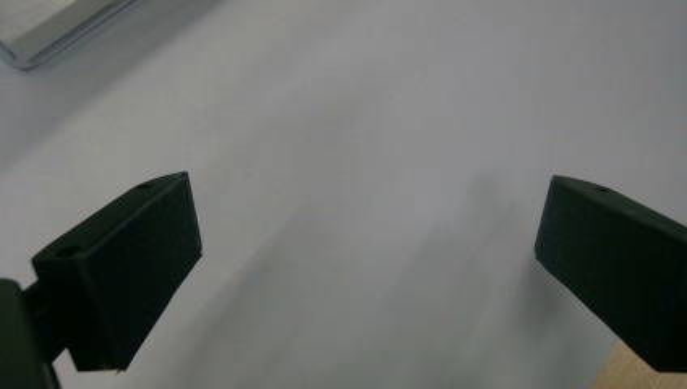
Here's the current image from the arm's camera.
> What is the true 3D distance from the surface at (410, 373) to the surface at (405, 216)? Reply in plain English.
A string stretched from the surface at (410, 373) to the surface at (405, 216) would measure 4.9cm.
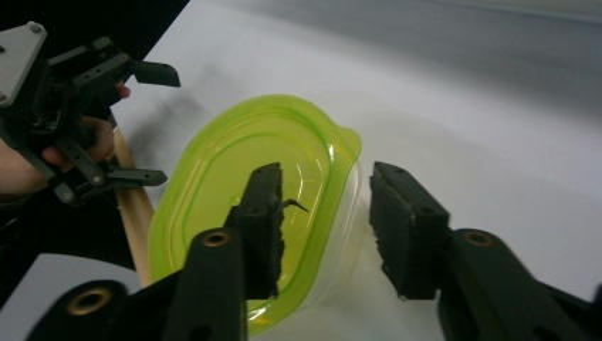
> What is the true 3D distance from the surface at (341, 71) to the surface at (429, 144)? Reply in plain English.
A string stretched from the surface at (341, 71) to the surface at (429, 144) would measure 8.8cm.
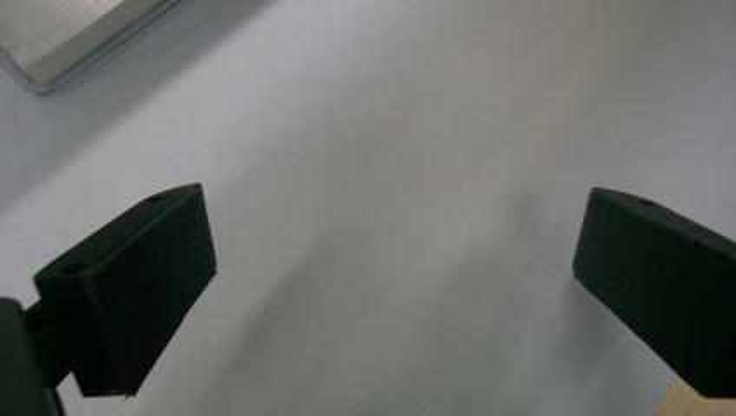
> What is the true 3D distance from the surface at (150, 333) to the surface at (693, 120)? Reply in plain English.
A string stretched from the surface at (150, 333) to the surface at (693, 120) would measure 17.5cm.
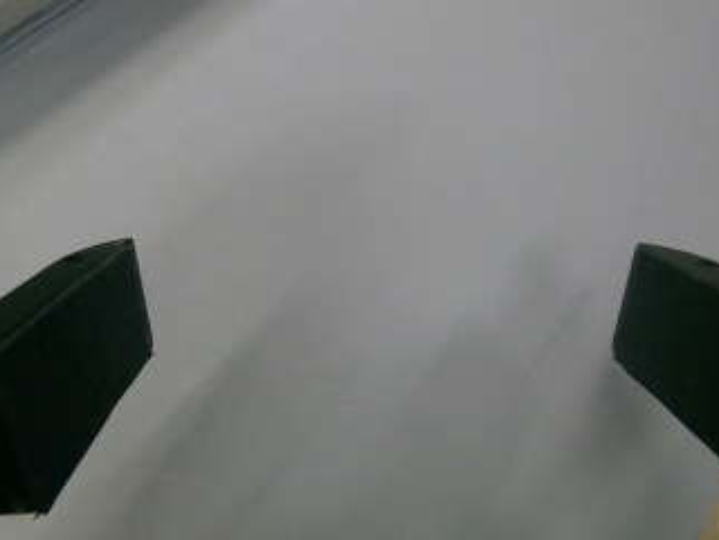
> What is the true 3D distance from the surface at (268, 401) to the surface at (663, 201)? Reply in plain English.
A string stretched from the surface at (268, 401) to the surface at (663, 201) would measure 11.9cm.
